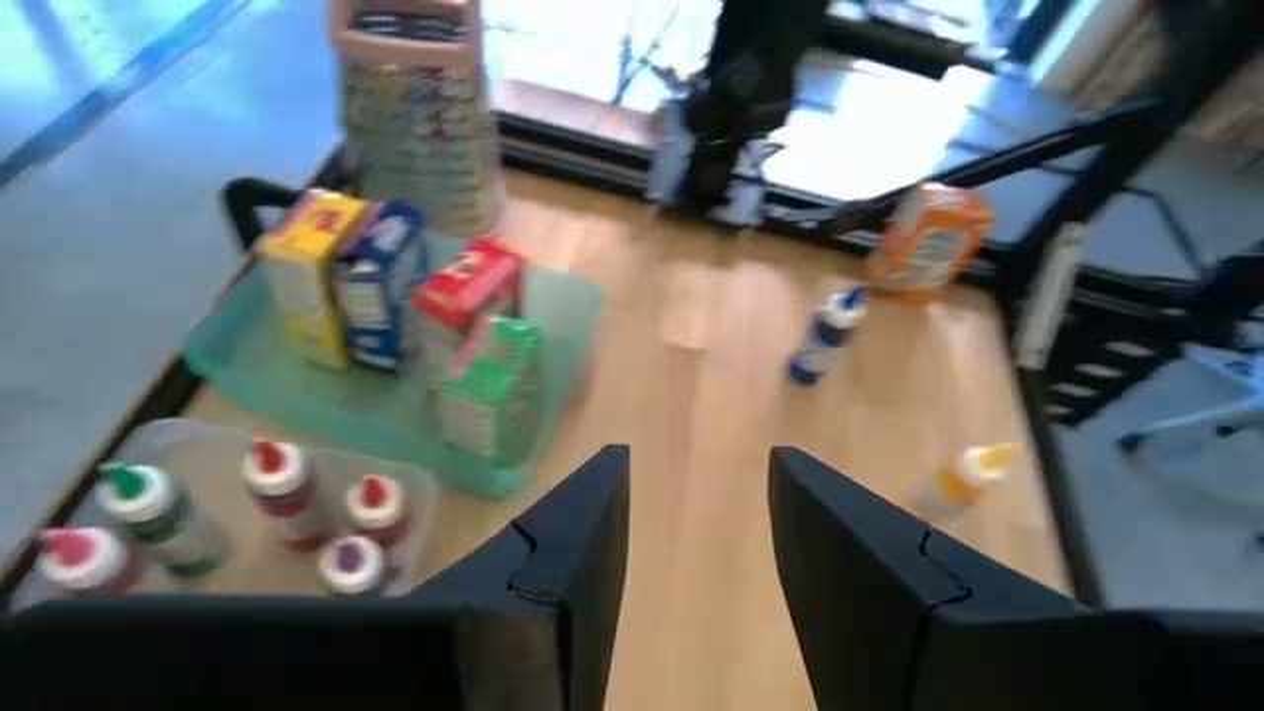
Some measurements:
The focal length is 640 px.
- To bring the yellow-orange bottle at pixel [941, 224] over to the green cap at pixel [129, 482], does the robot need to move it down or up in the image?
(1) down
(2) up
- 1
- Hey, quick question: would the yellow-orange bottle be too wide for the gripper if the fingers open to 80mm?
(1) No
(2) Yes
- 2
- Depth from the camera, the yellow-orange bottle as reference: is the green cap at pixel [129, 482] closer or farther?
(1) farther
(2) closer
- 2
